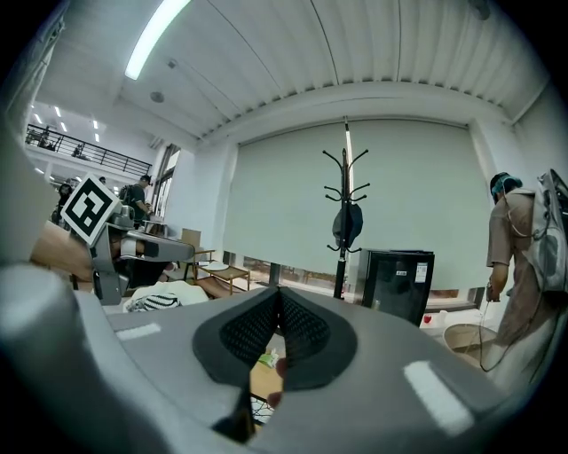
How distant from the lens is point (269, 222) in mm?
1542

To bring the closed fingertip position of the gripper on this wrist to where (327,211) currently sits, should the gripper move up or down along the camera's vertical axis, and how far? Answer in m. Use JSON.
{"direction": "up", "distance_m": 0.142}

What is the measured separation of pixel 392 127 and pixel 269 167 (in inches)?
59.74

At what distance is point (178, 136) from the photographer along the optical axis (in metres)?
1.81

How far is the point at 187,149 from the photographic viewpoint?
207.4cm

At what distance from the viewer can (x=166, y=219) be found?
258.9 centimetres

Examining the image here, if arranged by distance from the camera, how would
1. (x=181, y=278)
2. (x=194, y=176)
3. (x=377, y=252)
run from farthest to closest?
(x=194, y=176), (x=181, y=278), (x=377, y=252)

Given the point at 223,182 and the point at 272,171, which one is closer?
the point at 272,171

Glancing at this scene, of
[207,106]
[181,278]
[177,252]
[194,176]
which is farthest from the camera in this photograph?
[194,176]

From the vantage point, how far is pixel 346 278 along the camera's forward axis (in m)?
1.12

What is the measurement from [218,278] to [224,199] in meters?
1.09

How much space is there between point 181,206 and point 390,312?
10.425ft

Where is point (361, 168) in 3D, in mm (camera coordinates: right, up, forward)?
(774, 515, 1152)

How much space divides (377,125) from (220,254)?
8.463 feet

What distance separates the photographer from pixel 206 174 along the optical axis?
6.465 ft

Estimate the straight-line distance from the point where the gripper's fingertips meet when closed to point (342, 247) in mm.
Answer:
742

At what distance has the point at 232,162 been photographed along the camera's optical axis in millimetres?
1919

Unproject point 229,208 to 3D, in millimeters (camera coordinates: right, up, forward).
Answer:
(-766, 170, 1858)

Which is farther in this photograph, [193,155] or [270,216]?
[193,155]

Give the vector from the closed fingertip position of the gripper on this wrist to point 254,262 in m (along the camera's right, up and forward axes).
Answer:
(-0.375, -0.522, 1.643)

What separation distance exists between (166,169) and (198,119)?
3685mm

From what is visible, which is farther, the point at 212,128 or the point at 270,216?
the point at 212,128

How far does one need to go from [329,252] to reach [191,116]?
276.1 cm

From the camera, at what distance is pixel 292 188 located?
4.794 ft

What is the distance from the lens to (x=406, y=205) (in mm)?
934

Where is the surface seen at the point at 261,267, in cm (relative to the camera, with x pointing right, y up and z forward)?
(-27.8, -61.7, 170.0)

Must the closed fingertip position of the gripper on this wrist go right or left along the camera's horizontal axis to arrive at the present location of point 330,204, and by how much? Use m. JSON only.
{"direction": "right", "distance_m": 0.477}
